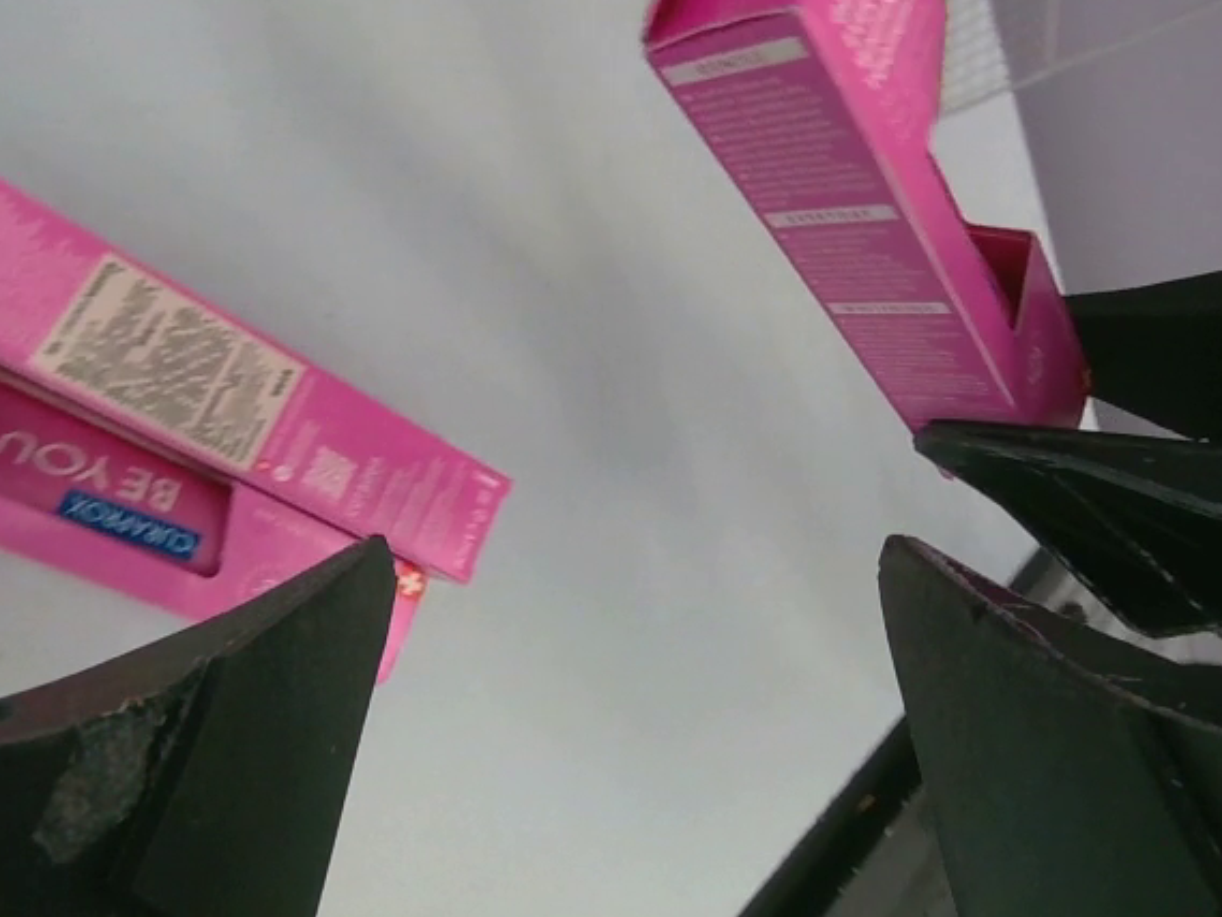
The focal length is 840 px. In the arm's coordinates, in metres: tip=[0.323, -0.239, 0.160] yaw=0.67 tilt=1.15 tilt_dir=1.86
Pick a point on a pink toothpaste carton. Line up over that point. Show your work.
Pink toothpaste carton: pixel (50, 484)
Where the gripper would land: (331, 564)
Gap right in the image: about -0.078 m
Gap up in the image: about 0.018 m
Image right, in the arm's axes = (cos(yaw), sin(yaw)) = (cos(0.67), sin(0.67)) = (0.784, 0.621)
Image up, in the arm's axes = (-sin(yaw), cos(yaw)) = (-0.621, 0.784)
Move = gap right * image right + gap up * image up = -0.078 * (0.784, 0.621) + 0.018 * (-0.621, 0.784) = (-0.072, -0.034) m
Goal = tip + move = (0.323, -0.239) + (-0.072, -0.034) = (0.251, -0.273) m
Distance to move = sqrt((-0.072)^2 + (-0.034)^2) = 0.080 m
Lined up to begin with (within 0.02 m)? 0.080 >= 0.02, so no
